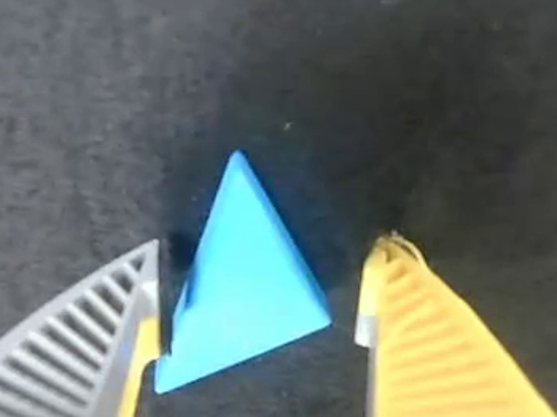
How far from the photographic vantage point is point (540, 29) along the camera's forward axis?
0.10 m

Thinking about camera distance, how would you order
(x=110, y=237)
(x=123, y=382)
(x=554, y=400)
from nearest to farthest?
(x=123, y=382)
(x=110, y=237)
(x=554, y=400)

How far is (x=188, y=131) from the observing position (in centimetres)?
10.9

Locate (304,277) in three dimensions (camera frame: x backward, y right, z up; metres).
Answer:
(-0.118, 0.004, -0.011)

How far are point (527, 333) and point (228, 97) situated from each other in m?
0.07

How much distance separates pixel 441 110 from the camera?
110 millimetres

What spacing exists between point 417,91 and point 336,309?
0.04m

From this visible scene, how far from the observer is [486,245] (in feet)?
0.41

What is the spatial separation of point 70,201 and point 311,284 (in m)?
0.04

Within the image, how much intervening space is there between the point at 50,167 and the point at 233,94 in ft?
0.10

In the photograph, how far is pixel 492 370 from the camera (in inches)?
3.80

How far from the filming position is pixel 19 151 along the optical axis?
0.356 ft

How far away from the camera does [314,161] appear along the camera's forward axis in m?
0.11

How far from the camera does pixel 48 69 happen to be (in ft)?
0.33

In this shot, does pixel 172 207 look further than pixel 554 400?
No

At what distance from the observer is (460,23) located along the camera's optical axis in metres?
0.10

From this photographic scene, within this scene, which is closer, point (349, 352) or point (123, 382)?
point (123, 382)

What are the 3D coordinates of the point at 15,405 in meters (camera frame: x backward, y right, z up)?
(-0.086, -0.031, -0.023)

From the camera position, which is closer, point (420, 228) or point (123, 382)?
point (123, 382)

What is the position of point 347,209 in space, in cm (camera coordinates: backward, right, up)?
(-11.8, 1.1, 0.0)

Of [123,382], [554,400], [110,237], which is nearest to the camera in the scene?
[123,382]

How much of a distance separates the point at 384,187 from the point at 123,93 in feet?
0.14

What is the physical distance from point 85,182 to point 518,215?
0.227 ft
